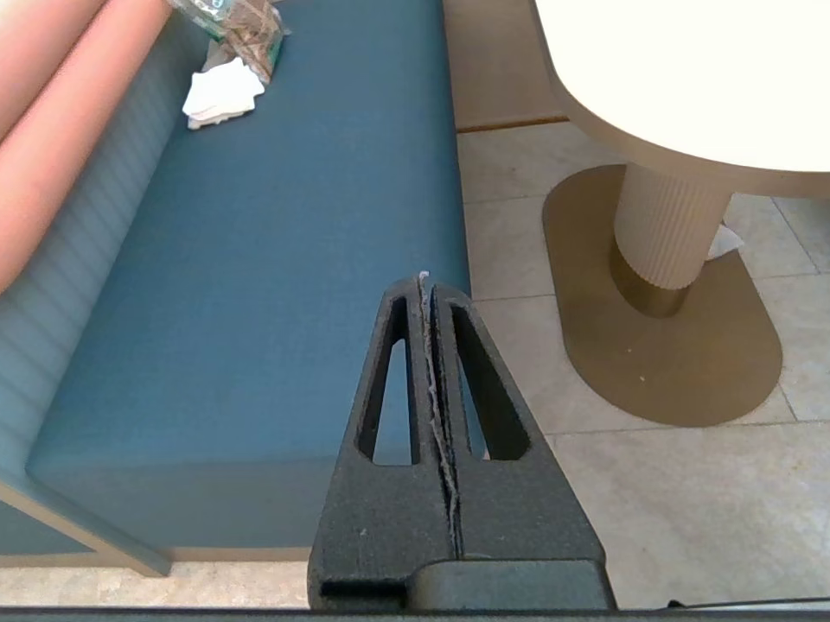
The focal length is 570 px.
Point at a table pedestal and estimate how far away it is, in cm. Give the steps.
Position in the image: (667, 325)
Edge pixels: (562, 327), (745, 266)
Size in the image = sqrt((745 - 562)^2 + (327 - 266)^2) = 193 px
Actual size ≈ 40.5 cm
Depth = focal length * actual size / size in the image = 570 * 40.5 / 193 = 119.6 cm
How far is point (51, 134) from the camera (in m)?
0.692
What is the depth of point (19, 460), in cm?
72.0
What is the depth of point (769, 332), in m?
1.061
